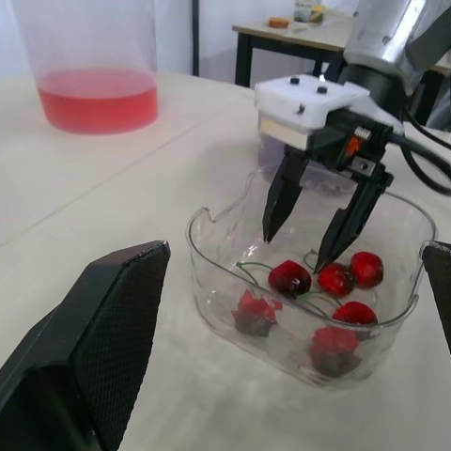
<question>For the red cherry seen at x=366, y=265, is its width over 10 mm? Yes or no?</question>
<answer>Yes.</answer>
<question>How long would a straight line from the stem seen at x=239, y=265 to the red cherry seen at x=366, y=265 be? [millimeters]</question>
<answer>106 mm.</answer>
